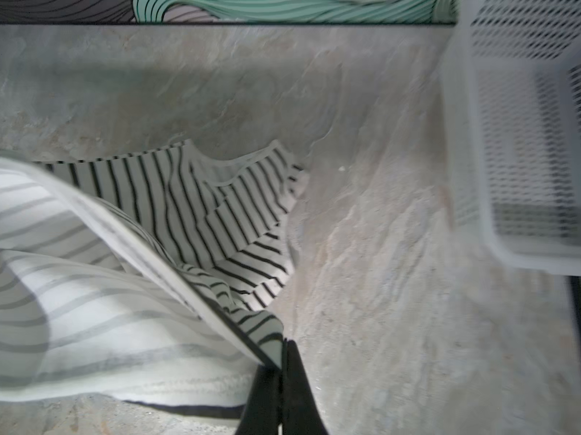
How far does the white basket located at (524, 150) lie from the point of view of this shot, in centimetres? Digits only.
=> 40.0
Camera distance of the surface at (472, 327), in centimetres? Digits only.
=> 35.5
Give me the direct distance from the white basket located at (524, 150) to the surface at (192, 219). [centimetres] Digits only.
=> 51.5
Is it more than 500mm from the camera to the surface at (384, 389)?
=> No.
